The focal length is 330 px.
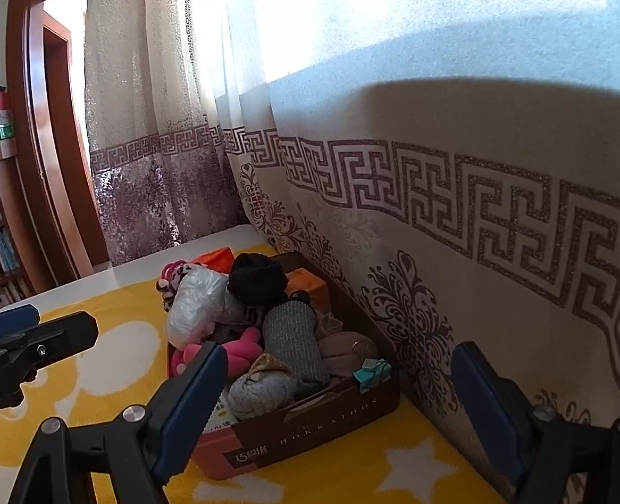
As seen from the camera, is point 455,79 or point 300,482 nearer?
point 455,79

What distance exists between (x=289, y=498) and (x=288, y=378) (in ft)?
0.300

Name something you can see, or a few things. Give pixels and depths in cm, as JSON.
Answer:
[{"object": "grey knitted roll", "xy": [294, 335], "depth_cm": 25.0}]

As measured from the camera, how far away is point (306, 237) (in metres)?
0.358

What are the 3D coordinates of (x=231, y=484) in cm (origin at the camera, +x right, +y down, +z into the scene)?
(-6.4, 17.4, 19.6)

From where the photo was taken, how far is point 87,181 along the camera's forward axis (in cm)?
221.3

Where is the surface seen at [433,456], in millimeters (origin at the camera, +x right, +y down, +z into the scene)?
(87, 149, 191)

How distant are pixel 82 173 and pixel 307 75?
2.762m

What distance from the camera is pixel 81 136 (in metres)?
2.077

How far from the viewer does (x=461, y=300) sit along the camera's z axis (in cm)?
16.0

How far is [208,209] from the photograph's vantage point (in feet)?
2.399

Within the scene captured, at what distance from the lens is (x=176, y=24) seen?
53.7cm

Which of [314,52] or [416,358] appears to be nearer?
[314,52]

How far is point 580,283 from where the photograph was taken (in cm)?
8.8

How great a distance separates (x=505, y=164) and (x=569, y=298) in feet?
0.193

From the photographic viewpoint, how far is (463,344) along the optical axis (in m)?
0.099

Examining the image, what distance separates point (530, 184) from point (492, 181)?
0.019 metres
